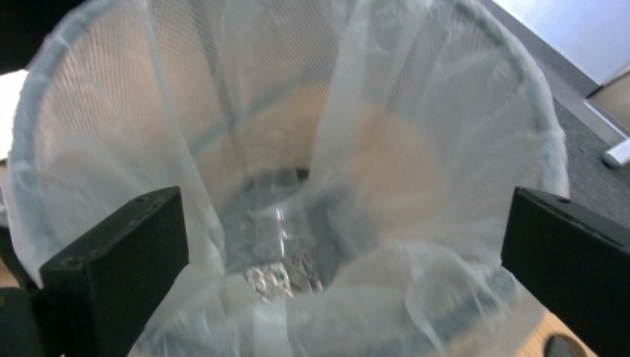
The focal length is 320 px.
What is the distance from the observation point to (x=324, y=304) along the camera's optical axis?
0.120 m

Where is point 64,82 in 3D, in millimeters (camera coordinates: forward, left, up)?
(148, 115, 45)

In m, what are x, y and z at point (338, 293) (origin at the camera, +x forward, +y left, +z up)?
(0.127, -0.010, -0.045)

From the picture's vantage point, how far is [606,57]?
1252 mm

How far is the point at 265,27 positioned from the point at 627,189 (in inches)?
58.96

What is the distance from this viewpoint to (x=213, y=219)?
0.326m

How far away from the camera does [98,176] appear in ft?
0.524

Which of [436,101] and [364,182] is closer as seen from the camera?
[436,101]

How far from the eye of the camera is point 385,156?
0.287 m

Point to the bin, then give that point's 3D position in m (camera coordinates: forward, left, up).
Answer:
[415, 134], at (0.243, -0.077, 0.034)

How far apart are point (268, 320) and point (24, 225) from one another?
0.088m

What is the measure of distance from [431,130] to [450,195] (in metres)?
0.049

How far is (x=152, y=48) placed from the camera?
0.637 feet

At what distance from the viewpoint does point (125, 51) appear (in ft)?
0.590

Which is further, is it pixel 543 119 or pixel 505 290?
pixel 543 119

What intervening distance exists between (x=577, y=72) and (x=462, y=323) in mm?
1699

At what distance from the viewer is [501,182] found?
15.4cm
